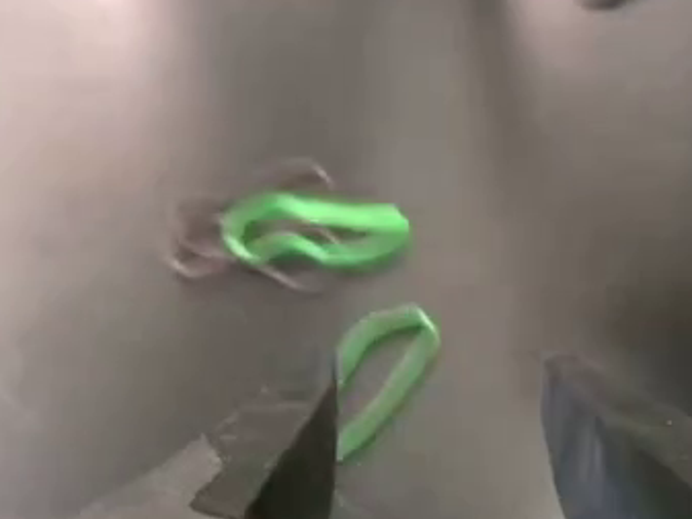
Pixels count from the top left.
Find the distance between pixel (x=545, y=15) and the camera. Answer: I'd estimate 33.4 cm.
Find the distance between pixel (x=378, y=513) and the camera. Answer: I'd estimate 22.1 cm.
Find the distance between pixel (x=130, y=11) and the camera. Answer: I'd estimate 38.7 cm.
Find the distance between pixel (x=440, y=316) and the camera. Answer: I'd estimate 25.5 cm.
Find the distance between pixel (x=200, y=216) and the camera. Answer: I'd estimate 30.0 cm.
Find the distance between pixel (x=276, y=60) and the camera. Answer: I'd estimate 34.6 cm.
